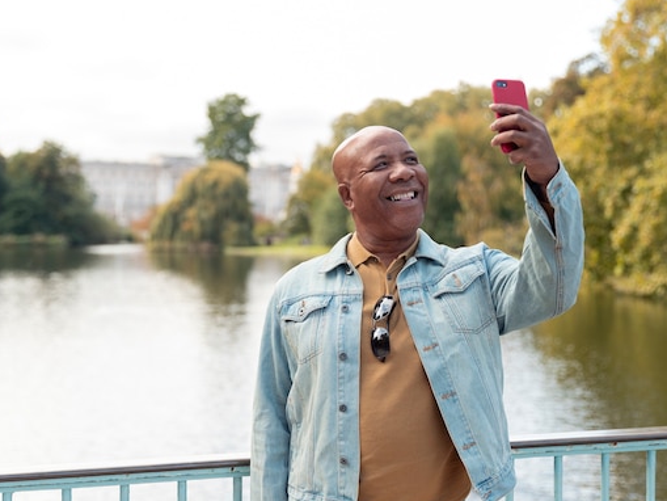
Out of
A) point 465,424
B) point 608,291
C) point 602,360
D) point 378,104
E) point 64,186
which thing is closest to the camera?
point 465,424

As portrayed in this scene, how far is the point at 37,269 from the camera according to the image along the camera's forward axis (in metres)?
38.1

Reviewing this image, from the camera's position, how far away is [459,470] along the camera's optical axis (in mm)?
2072

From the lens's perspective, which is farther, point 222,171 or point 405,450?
point 222,171

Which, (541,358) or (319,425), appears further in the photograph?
(541,358)

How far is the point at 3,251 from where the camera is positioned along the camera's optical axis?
56.1m

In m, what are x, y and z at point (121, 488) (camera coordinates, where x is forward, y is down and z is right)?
(2.23, 0.57, -0.51)

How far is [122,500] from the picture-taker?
226cm

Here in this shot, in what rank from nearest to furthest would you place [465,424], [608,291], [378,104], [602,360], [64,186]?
1. [465,424]
2. [602,360]
3. [608,291]
4. [378,104]
5. [64,186]

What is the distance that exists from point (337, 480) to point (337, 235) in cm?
4652

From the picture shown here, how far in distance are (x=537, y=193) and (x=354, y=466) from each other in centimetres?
70

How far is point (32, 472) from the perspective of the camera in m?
2.07

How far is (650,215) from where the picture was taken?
65.7 feet

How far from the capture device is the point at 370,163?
2048 mm

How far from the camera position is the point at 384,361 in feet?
6.66

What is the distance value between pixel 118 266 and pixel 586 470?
3345cm

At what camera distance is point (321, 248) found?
54.9 m

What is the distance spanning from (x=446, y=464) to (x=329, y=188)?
5076cm

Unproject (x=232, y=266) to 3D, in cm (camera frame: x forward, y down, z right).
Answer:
(4022, 71, -437)

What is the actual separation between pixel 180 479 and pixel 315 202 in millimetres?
55400

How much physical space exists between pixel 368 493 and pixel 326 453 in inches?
5.0

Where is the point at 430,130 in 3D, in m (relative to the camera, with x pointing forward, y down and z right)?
(38.12, -4.96, 4.01)
